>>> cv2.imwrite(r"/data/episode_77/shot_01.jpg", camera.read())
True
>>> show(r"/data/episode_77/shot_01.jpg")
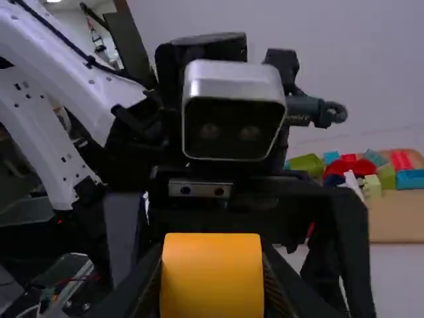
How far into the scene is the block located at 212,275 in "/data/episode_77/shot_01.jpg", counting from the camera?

0.078m

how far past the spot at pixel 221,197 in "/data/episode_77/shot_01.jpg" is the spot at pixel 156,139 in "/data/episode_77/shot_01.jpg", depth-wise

0.082m

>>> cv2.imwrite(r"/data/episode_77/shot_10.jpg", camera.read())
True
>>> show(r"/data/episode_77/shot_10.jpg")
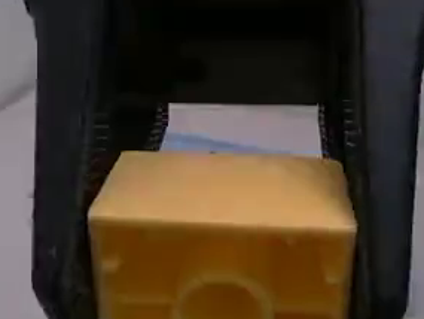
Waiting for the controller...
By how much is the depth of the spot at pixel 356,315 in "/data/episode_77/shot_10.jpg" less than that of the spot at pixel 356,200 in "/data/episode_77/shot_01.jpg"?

0.065m

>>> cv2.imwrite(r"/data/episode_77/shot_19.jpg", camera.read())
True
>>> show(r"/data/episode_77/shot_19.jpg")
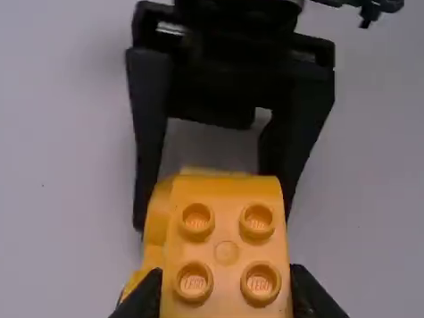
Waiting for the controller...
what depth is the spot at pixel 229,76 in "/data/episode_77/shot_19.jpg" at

0.166m

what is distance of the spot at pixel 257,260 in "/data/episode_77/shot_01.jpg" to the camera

0.081m

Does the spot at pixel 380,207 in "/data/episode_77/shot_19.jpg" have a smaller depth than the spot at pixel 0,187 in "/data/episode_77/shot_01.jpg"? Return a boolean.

True

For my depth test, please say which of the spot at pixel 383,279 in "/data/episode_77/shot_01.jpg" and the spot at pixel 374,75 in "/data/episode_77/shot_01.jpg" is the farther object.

The spot at pixel 374,75 in "/data/episode_77/shot_01.jpg"

